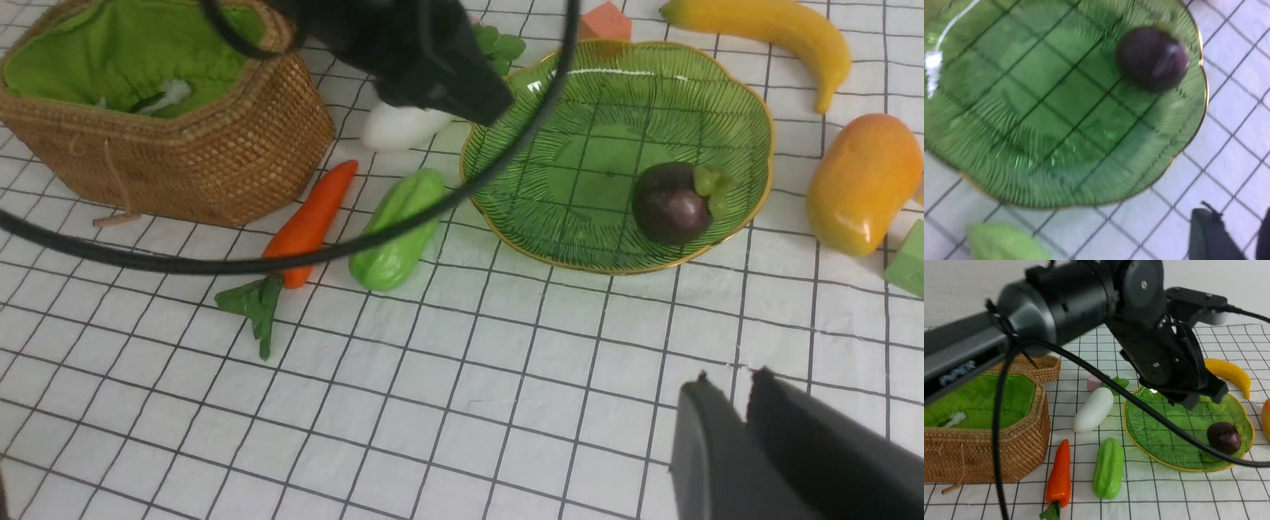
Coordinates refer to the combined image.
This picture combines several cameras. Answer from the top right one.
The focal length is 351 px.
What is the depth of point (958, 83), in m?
0.313
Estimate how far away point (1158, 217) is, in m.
0.325
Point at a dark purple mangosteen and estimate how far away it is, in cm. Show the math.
Position in the image: (1151, 59)
Edges: (1122, 36), (1181, 80)
Size in pixels = sqrt((1181 - 1122)^2 + (80 - 36)^2) = 74 px
Physical size: about 6.5 cm
Depth = focal length * physical size / size in pixels = 351 * 6.5 / 74 = 30.8 cm
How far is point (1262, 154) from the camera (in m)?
0.352
